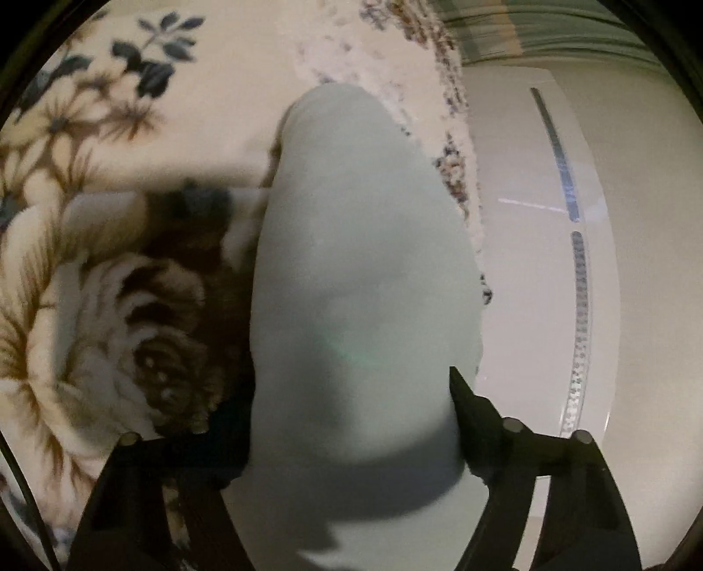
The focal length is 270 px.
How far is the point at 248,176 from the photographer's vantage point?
0.175m

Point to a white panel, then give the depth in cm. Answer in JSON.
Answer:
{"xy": [549, 286], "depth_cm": 63.6}

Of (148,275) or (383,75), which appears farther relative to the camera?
(383,75)

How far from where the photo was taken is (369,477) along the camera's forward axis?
0.069 m

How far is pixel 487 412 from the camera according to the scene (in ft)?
0.277

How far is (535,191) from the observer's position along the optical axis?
685 millimetres

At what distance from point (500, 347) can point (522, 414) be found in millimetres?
214

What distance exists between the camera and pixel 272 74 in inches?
7.27

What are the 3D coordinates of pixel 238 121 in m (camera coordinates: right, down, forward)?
(-0.091, -0.141, 0.165)

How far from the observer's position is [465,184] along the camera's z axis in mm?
645

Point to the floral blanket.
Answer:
[110, 308]

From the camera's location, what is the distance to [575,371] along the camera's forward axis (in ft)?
1.825

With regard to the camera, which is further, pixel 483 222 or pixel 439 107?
pixel 483 222

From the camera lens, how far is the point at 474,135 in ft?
2.637

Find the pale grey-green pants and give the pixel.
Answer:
(365, 272)

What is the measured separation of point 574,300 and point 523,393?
31.1 centimetres

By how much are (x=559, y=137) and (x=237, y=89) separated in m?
1.069

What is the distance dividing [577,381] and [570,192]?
59.3cm

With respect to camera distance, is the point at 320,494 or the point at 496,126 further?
the point at 496,126

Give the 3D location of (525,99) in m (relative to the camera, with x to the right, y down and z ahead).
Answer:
(0.713, -0.833, 0.713)
